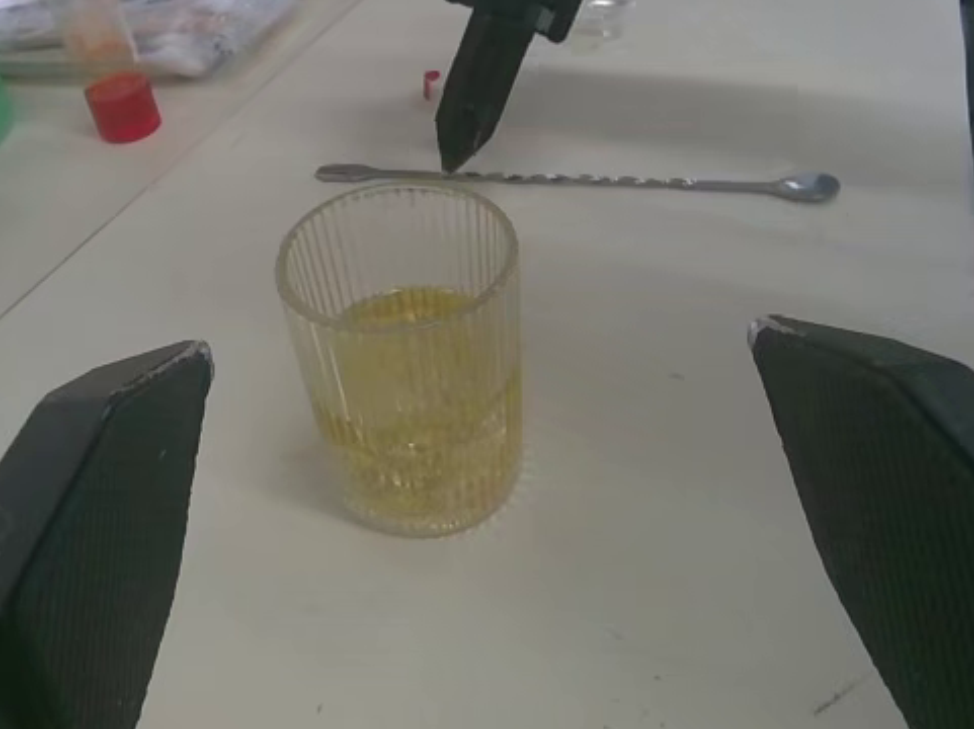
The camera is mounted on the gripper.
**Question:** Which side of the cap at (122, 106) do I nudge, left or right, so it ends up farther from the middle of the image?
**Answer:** right

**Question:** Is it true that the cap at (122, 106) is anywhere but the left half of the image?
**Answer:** no

